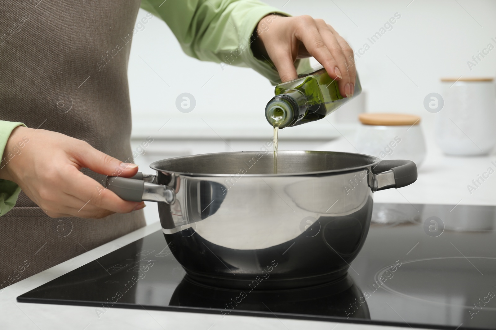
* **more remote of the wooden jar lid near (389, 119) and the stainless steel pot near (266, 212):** The wooden jar lid
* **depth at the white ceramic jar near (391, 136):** 125.9 cm
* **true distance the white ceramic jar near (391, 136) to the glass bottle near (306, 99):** 44.6 cm
